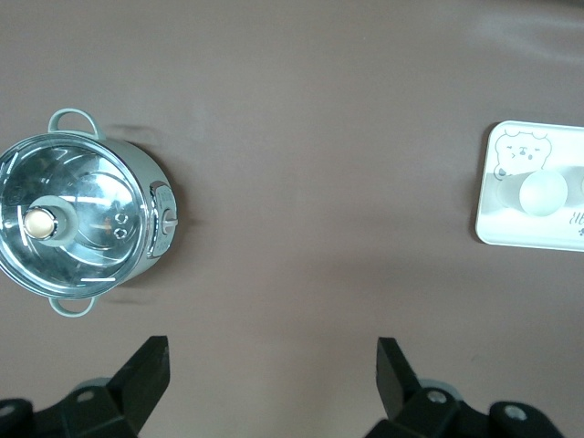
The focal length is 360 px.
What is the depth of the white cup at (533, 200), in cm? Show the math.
Real size ≈ 7.1 cm
Edge pixels: (529, 173), (536, 216)
Size in pixels = √((536 − 529)² + (216 − 173)²) = 44 px
Distance = focal length × real size / size in pixels = 360 × 7.1 / 44 = 58.1 cm
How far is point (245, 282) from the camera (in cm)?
65.7
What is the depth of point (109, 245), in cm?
57.5
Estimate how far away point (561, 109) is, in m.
0.626
